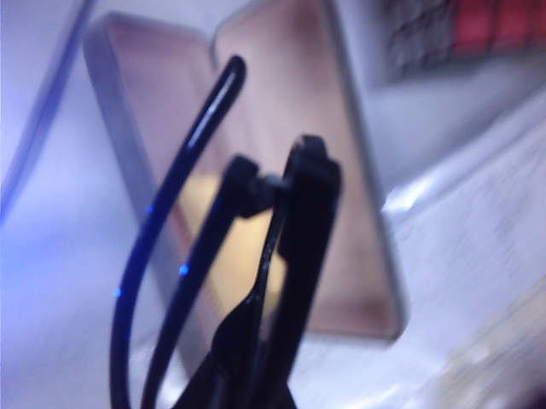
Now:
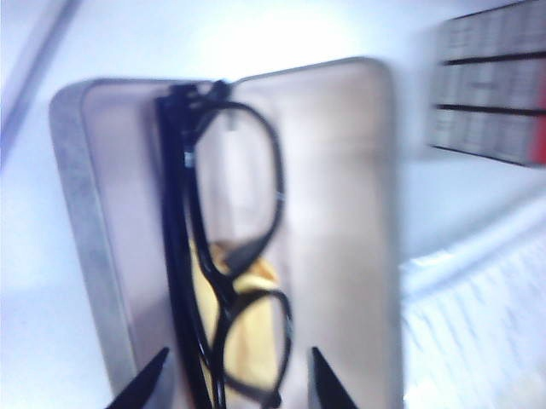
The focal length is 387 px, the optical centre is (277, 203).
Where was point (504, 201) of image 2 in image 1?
[473, 115]
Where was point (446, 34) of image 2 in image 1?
out of view
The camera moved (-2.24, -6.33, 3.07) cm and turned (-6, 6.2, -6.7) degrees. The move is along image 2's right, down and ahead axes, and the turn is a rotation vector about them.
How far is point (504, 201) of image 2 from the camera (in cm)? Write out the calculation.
Match in image 1: (473, 115)
Lens distortion: small
Corrected for the turn = (473, 115) rotated by (6, -6.2, 6.7) degrees = (438, 98)
Disparity in y = 98 - 201 = -103 px
Pixels from centre = 98 - 203 = -105 px
Depth = (focal length * move down - pixels from centre * move ahead) / disparity = (387 * (-6.33) - (-105) * 3.07) / (-103) = (-2449.71 - (-322.35)) / (-103) = -2127.36 / (-103) = 20.7 cm
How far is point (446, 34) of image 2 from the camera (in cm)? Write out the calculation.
Match in image 1: out of view, so can't triangulate
Estimated depth ~ 17.1 cm
